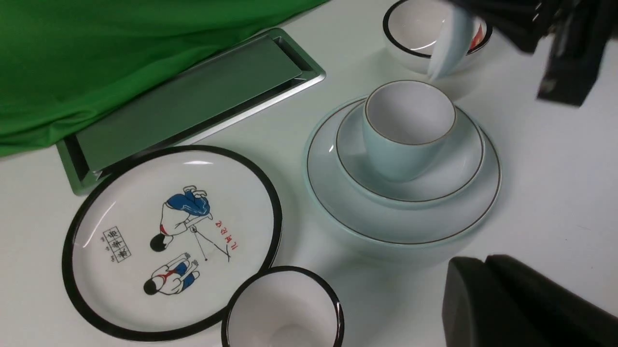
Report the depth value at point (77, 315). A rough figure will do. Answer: 362 mm
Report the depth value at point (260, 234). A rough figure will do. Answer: 383 mm
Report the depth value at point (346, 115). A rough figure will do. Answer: 402 mm
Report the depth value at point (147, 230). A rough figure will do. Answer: 397 mm
